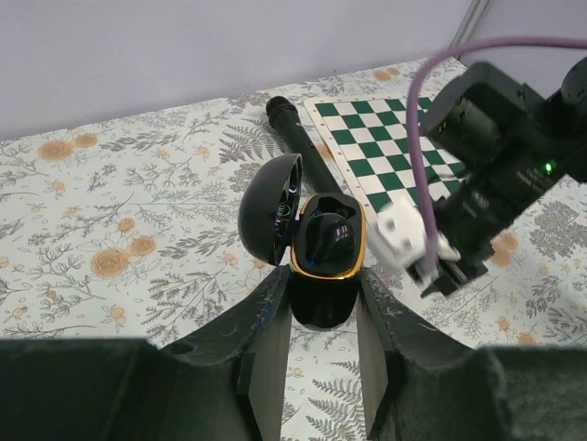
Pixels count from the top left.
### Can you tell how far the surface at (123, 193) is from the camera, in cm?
Depth: 54.7 cm.

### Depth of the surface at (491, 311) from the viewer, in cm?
It's roughly 52.1 cm from the lens.

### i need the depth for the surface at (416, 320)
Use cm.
Around 9.0 cm.

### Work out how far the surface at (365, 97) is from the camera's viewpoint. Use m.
Maybe 0.774 m.

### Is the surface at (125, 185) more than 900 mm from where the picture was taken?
No

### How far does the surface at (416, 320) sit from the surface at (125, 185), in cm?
About 53.4 cm apart.

